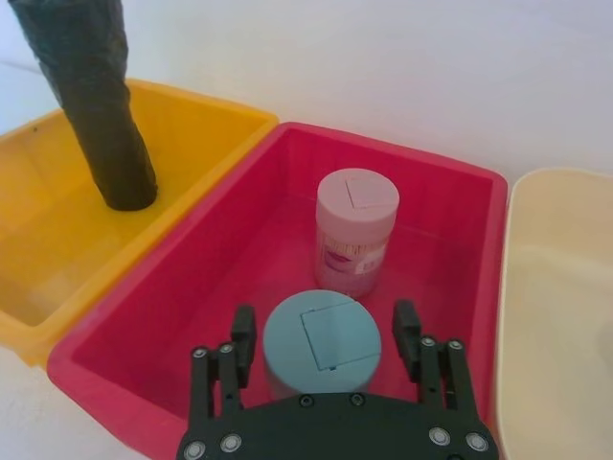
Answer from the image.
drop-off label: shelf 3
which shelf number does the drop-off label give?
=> the label says shelf 3.
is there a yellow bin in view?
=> yes, on the left
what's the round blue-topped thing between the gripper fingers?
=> a container with a blue lid
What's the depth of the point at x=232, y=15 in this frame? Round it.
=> roughly 14 inches
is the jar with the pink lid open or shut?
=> shut
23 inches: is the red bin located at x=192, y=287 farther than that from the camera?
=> nope
